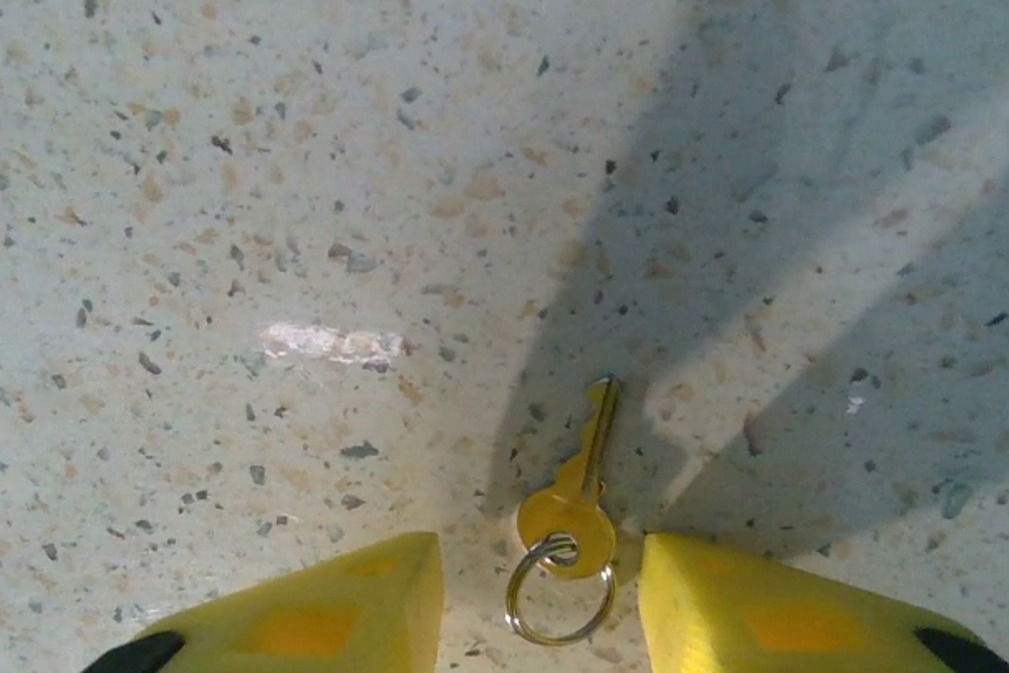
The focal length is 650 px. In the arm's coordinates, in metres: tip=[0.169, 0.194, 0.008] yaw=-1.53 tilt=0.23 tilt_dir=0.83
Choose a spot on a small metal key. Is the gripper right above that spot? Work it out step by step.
Small metal key: at (579, 476)
Where the gripper would land: (542, 564)
Gap right in the image ~ 0.006 m
Gap up in the image ~ 0.015 m
Image right, in the arm's axes = (cos(yaw), sin(yaw)) = (cos(-1.53), sin(-1.53)) = (0.041, -0.999)
Image up, in the arm's axes = (-sin(yaw), cos(yaw)) = (0.999, 0.041)
Move = gap right * image right + gap up * image up = 0.006 * (0.041, -0.999) + 0.015 * (0.999, 0.041) = (0.015, -0.005) m
Target = tip + move = (0.169, 0.194) + (0.015, -0.005) = (0.184, 0.189) m
Length of the move = sqrt(0.015**2 + (-0.005)**2) = 0.016 m
Lined up (within 0.02 m)? 0.016 < 0.02, so yes
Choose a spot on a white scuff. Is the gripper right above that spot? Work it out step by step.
White scuff: at (330, 345)
Where the gripper would land: (542, 564)
Gap right in the image ~ -0.029 m
Gap up in the image ~ 0.032 m
Image right, in the arm's axes = (cos(yaw), sin(yaw)) = (cos(-1.53), sin(-1.53)) = (0.041, -0.999)
Image up, in the arm's axes = (-sin(yaw), cos(yaw)) = (0.999, 0.041)
Move = gap right * image right + gap up * image up = -0.029 * (0.041, -0.999) + 0.032 * (0.999, 0.041) = (0.031, 0.030) m
Target = tip + move = (0.169, 0.194) + (0.031, 0.030) = (0.200, 0.224) m
Length of the move = sqrt(0.031**2 + 0.030**2) = 0.043 m
Lined up (within 0.02 m)? 0.043 >= 0.02, so no
